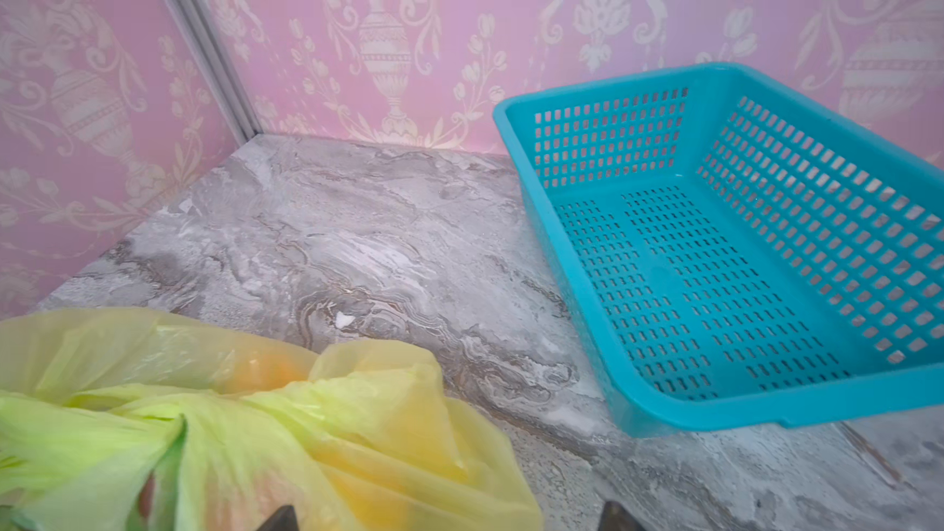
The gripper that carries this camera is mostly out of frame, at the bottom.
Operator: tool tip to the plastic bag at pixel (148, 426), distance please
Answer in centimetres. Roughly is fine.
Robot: roughly 13 cm
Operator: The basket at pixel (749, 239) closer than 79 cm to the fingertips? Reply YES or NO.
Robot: YES
